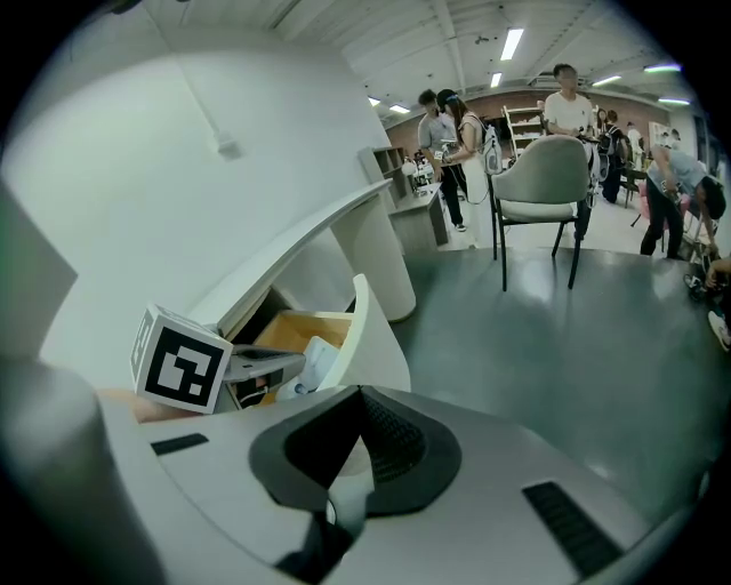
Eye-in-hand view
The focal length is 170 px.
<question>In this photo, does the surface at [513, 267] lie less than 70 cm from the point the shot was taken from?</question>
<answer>no</answer>
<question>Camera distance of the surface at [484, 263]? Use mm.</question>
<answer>That's 1109 mm.</answer>
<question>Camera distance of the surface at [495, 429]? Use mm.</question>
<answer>I'd say 48 mm.</answer>
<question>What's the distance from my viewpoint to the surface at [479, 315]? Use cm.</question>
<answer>Roughly 84.6 cm.</answer>
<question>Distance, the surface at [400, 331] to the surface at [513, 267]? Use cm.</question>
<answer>Looks like 90.9 cm.</answer>
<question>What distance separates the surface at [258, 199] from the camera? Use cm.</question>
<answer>Maybe 72.7 cm.</answer>
